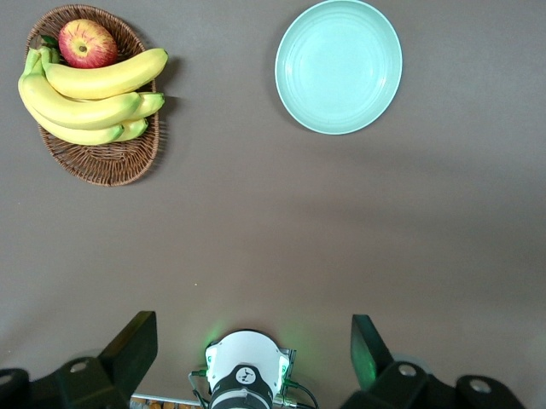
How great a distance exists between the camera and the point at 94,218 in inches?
25.27

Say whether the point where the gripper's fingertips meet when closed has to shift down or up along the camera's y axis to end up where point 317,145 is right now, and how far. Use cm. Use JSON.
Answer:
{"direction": "up", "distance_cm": 17.3}

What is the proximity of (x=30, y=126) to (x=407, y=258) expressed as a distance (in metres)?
0.744

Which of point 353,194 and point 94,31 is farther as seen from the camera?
point 353,194

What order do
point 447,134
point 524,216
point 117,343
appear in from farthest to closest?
point 524,216
point 447,134
point 117,343

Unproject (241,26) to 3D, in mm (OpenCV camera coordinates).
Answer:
(-55, -287, 519)

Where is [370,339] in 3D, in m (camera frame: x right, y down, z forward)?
(0.036, 0.050, 0.126)

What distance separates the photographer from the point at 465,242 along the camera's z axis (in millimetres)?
641

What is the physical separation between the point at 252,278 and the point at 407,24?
1.734ft

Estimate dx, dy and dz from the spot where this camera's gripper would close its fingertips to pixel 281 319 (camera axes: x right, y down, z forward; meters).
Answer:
(0.022, 0.178, 0.551)

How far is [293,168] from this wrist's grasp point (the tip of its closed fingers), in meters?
0.455

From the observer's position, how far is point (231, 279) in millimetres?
683

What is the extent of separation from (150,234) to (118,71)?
0.308 meters

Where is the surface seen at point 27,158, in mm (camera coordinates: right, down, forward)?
(-456, -91, 603)

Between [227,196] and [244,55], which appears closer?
[244,55]

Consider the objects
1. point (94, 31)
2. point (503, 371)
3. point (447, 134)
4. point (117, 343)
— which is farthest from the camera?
point (503, 371)

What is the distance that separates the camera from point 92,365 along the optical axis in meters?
0.105

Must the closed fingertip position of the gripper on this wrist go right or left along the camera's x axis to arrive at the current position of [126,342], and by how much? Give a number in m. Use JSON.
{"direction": "left", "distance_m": 0.044}

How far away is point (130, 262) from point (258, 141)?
14.30 inches

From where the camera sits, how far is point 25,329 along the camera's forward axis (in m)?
0.740

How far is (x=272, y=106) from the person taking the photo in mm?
561

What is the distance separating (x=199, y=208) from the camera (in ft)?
2.065

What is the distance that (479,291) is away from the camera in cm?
67.9

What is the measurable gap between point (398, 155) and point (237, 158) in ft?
0.941

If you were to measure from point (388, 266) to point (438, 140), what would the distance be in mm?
259

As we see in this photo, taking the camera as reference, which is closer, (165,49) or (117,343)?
(117,343)

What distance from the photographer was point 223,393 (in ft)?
1.993
